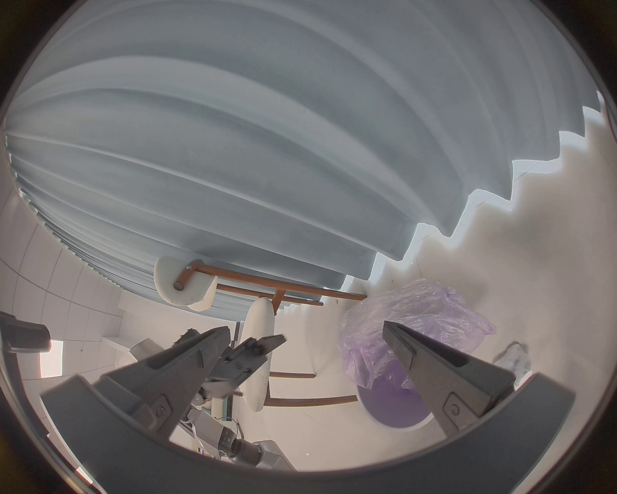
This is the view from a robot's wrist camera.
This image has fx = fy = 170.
camera depth of the surface at x=408, y=357 ... 6.3 cm
lens-to-surface at x=228, y=261 distance ... 63.0 cm
closer: the surface at x=177, y=319 or the surface at x=180, y=281 ... The surface at x=180, y=281
the surface at x=415, y=224 camera distance ... 52.2 cm
the surface at x=228, y=261 to the surface at x=177, y=319 dist ... 369.7 cm
